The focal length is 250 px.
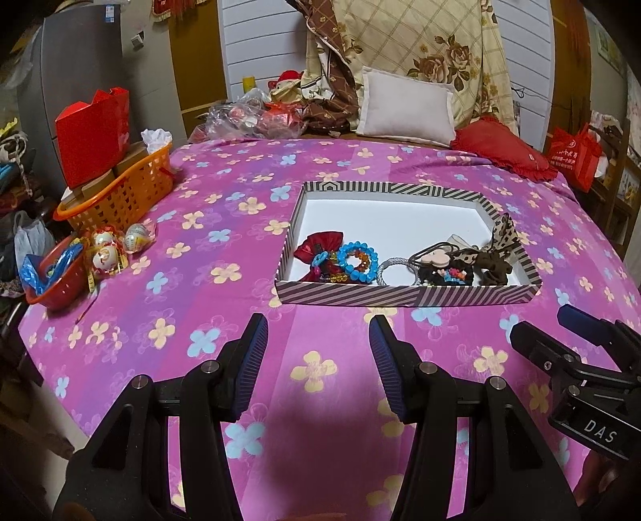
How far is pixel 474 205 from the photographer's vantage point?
1.261 ft

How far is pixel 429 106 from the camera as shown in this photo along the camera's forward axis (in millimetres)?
780

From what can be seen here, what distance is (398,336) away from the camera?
0.753 feet

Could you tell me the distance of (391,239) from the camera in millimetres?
334

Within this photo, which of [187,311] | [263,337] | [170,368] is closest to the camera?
[263,337]

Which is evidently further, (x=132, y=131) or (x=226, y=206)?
(x=132, y=131)

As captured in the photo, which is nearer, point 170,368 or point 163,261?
point 170,368

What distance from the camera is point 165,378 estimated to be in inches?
7.81

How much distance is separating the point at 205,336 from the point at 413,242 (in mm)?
290

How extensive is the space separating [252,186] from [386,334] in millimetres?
460

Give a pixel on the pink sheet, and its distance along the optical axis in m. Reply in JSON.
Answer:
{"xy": [168, 256], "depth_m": 0.338}

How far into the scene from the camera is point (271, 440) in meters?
0.162

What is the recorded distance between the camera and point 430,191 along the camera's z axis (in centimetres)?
38.4

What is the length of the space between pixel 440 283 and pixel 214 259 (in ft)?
0.961

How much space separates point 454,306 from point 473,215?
0.225 m

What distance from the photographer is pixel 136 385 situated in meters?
0.061

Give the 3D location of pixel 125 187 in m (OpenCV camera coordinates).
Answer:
(-0.385, -0.151, 0.370)

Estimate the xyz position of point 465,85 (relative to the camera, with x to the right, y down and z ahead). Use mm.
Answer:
(653, -779, 727)
